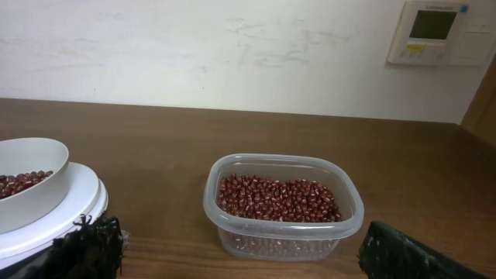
Sideways, where's the glossy white bowl at x=29, y=154 compared to the fingertips? A rough figure will do. -> Left: 26 cm
How much more must the gripper move forward for its fingers to be level with the glossy white bowl at x=29, y=154? A rough figure will do. -> 19 cm
Distance from the end of the fingers to the container at x=259, y=239, please. A rough figure will do. -> 16 cm
